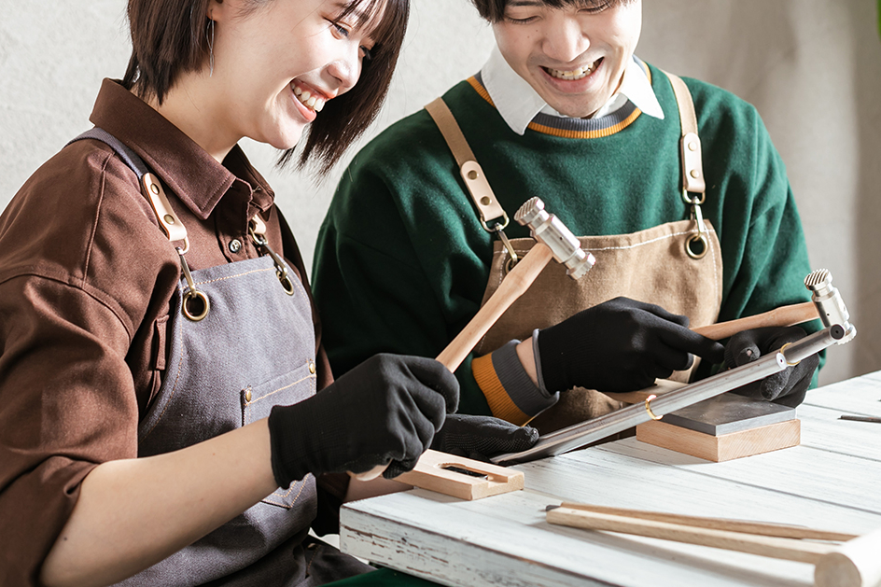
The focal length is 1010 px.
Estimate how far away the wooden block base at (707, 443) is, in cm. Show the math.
Opposite edges: (636, 437), (800, 436)
Physical size across the view ≈ 15.5 cm
Apparent size = √((800 - 636)² + (437 - 436)²) = 164 px
Distance from the camera = focal length · physical size / apparent size = 1010 · 15.5 / 164 = 95.5 cm
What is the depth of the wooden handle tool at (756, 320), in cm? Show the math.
Opposite edges: (698, 333), (816, 308)
Physical size across the view ≈ 12.2 cm
Apparent size = √((816 - 698)² + (333 - 308)²) = 121 px
Distance from the camera = focal length · physical size / apparent size = 1010 · 12.2 / 121 = 101.8 cm
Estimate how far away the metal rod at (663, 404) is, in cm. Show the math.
Opposite edges: (506, 463), (834, 338)
Physical size across the view ≈ 31.9 cm
Apparent size = √((834 - 506)² + (463 - 338)²) = 351 px
Distance from the camera = focal length · physical size / apparent size = 1010 · 31.9 / 351 = 91.8 cm
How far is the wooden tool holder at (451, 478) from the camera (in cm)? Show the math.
Opposite edges: (395, 479), (523, 483)
Physical size across the view ≈ 10.9 cm
Apparent size = √((523 - 395)² + (483 - 479)²) = 128 px
Distance from the camera = focal length · physical size / apparent size = 1010 · 10.9 / 128 = 86.0 cm
